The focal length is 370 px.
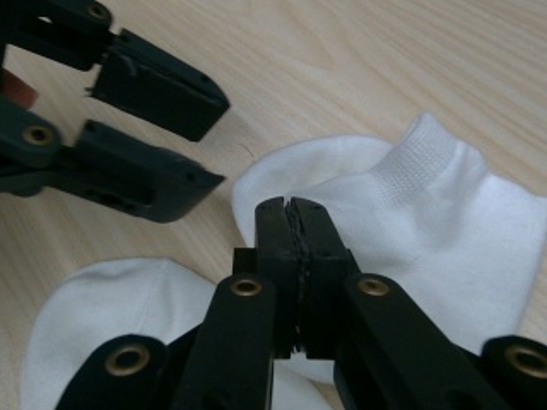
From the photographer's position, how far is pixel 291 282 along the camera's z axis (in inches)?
3.03

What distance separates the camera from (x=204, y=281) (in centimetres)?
13.1

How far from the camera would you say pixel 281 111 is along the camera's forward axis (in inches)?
6.52

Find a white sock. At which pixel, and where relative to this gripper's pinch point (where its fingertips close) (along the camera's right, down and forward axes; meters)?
(423,212), offset (0.037, -0.004, -0.012)

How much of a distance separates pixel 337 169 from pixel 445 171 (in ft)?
0.111

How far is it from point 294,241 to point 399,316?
0.029 meters

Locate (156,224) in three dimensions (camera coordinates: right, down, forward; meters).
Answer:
(-0.046, 0.008, 0.144)

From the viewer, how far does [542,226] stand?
0.378ft

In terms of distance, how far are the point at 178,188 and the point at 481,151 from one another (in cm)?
12.4

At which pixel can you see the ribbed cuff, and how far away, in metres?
(426, 161), 0.106 metres

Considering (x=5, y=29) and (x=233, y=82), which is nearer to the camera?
(x=5, y=29)

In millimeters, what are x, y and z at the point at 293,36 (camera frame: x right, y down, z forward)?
(10, -84, 185)

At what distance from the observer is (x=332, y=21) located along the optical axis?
189 millimetres

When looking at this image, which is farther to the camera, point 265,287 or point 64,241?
point 64,241

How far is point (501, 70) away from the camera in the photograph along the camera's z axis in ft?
0.565

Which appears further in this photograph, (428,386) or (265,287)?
(265,287)

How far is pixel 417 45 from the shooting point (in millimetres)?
180

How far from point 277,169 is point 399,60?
96 millimetres

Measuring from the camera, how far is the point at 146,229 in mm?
143
